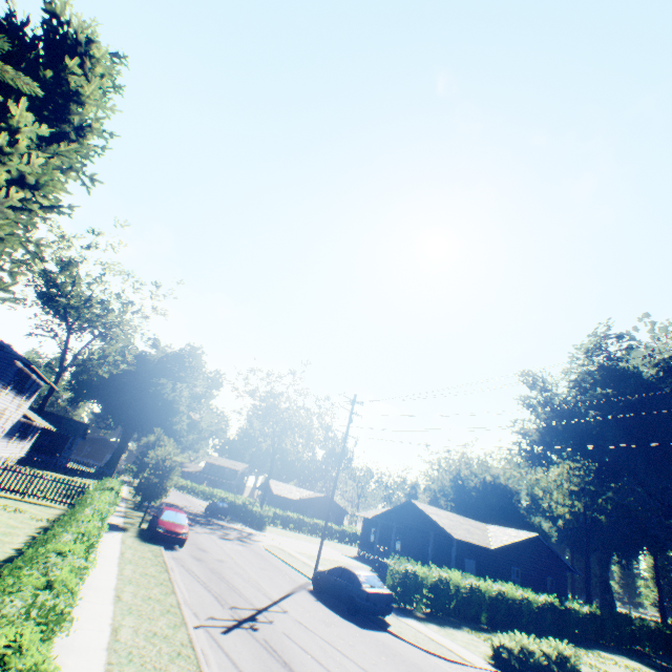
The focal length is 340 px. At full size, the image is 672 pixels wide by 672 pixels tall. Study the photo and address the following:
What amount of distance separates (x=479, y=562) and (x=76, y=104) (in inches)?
1566

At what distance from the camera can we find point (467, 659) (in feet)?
43.1

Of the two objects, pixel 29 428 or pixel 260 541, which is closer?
pixel 260 541

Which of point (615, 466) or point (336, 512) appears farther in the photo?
point (336, 512)

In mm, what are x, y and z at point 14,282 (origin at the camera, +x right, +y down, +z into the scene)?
(-9982, -1645, 10422)

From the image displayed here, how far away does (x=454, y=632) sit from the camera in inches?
679

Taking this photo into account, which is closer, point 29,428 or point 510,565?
point 510,565

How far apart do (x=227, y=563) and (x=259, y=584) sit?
11.4ft

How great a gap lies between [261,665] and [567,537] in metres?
72.2

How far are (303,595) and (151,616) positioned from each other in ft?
30.2

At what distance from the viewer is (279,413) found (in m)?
50.4

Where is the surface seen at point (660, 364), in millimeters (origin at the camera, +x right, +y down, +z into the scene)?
(38083, 3384, 39375)

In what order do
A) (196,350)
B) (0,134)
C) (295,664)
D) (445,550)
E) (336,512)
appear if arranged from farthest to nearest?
(196,350)
(336,512)
(445,550)
(0,134)
(295,664)

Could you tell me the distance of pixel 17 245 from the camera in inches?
409

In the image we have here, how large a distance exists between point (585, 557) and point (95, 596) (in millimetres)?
65938

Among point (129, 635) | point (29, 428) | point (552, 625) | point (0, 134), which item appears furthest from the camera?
point (29, 428)

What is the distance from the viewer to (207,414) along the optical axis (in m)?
68.8

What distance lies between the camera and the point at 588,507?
60.1 metres

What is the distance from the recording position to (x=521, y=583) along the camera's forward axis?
29.2m

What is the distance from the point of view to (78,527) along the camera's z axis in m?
8.83

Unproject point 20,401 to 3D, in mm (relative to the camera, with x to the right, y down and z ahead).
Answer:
(-28187, 5862, 30016)

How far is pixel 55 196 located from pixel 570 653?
1142 inches

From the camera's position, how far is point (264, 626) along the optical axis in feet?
36.5
